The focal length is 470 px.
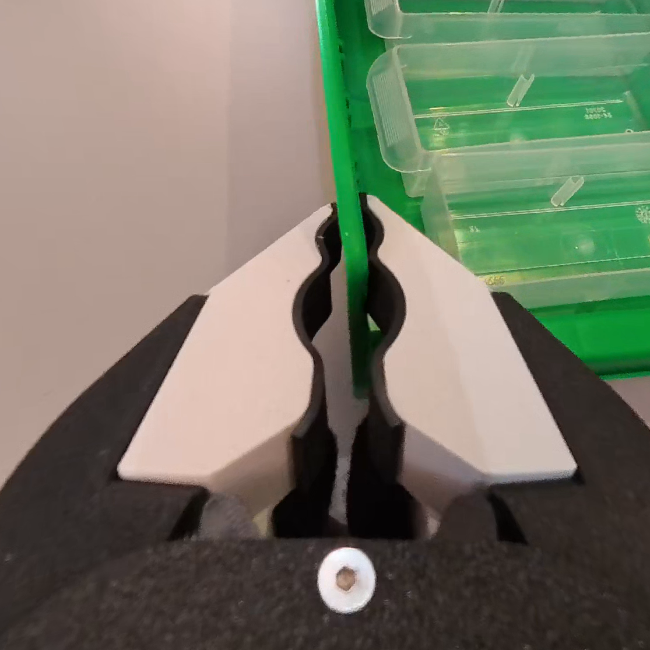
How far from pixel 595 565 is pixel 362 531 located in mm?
125

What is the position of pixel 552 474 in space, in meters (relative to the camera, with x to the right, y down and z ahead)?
(0.031, 0.020, 0.066)

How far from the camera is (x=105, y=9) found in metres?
0.243

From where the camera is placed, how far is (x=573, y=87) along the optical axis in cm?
22.3

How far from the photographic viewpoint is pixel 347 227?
0.360ft

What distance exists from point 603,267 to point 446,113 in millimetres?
103

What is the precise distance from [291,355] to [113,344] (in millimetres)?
131

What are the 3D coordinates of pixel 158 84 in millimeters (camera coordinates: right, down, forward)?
(-84, -124, 228)

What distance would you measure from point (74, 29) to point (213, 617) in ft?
0.953

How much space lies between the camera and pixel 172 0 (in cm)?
24.6

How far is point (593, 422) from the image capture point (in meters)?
0.072

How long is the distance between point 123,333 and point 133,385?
12.2 centimetres

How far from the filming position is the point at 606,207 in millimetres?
206

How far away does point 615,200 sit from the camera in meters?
0.207

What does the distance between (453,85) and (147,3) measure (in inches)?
6.96

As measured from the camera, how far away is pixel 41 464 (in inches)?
2.79

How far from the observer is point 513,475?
66mm

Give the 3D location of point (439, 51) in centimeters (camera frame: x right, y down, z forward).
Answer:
(5.3, -12.6, 19.6)
